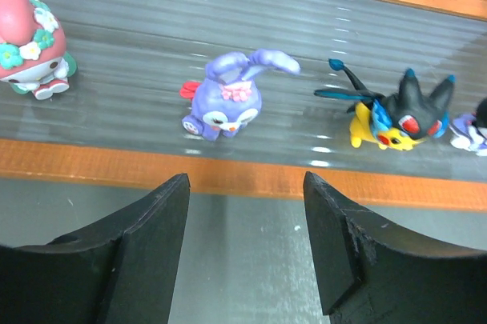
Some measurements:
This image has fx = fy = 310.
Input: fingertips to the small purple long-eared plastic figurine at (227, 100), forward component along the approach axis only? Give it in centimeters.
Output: 3.2 centimeters
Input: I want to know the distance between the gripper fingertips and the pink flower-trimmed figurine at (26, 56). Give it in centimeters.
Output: 11.7 centimeters
